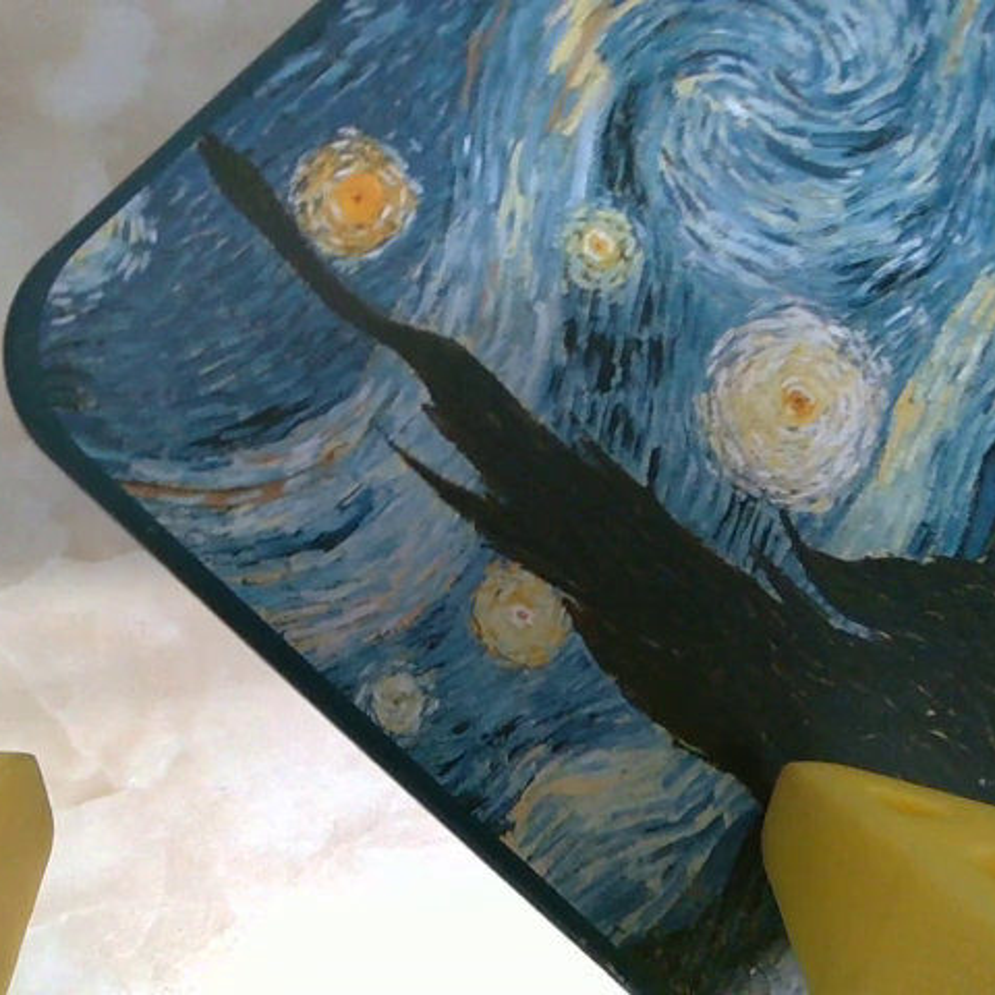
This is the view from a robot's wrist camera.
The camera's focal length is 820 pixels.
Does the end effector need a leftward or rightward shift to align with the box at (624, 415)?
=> Right, that's it.
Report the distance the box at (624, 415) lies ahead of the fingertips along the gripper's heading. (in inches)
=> 0.8in along the approach axis.
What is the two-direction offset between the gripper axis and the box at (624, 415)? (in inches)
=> The gripper should go 1.0in to the right and 1.5in up.
